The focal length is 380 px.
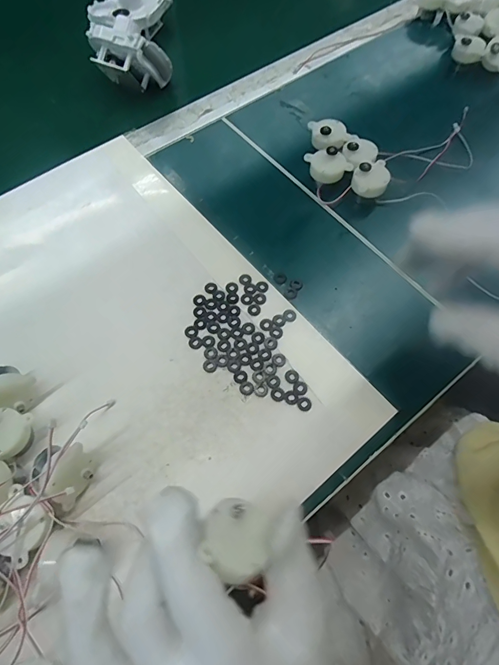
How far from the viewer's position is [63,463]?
23.5 cm

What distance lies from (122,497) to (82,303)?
0.159 metres

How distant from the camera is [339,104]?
42.4 centimetres

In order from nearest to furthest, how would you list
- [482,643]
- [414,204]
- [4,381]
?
[482,643] < [4,381] < [414,204]

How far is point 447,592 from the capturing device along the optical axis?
0.251 meters

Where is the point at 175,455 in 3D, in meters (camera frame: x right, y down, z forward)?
(-0.052, 0.086, 0.265)

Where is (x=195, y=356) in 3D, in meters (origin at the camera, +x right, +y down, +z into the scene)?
(-0.042, 0.019, 0.297)

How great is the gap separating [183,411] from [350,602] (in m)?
0.224

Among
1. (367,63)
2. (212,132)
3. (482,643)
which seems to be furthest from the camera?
(367,63)

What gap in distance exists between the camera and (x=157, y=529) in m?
0.153

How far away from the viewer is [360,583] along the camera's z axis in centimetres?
33.5

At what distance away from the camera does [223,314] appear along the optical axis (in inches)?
12.29

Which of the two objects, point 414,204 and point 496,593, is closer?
point 496,593

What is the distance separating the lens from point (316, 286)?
32.5cm

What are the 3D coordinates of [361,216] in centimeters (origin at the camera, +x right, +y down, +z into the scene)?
(10.7, -11.0, 36.2)

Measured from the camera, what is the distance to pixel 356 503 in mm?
370

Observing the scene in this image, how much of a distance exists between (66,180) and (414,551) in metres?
0.448

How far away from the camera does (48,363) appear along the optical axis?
0.293m

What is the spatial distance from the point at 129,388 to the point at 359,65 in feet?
1.492

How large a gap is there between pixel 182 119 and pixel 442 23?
1.211ft

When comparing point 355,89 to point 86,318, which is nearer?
point 86,318

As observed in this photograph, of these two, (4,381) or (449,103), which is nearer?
(4,381)
